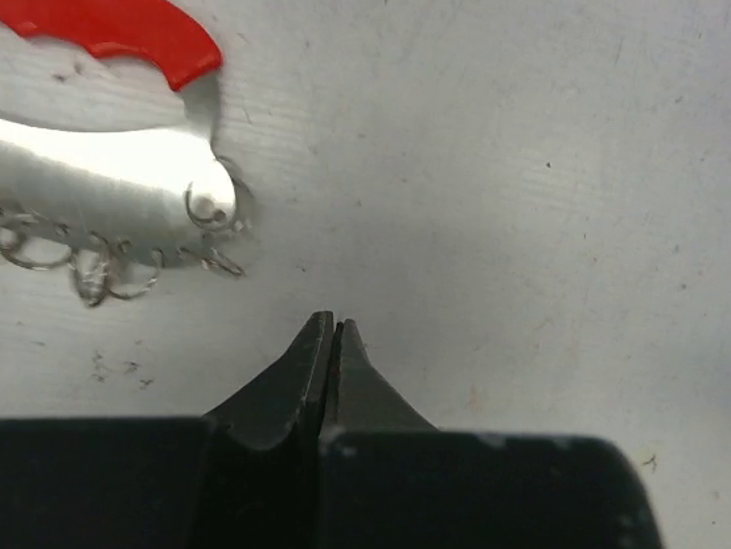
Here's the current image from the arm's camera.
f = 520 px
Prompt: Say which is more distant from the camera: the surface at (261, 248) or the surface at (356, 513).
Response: surface at (261, 248)

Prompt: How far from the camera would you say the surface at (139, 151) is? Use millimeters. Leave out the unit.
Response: 174

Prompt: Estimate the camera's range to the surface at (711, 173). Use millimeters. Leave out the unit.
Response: 232

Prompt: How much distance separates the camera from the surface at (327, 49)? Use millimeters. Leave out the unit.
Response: 184

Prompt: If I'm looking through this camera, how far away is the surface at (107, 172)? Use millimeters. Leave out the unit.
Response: 173

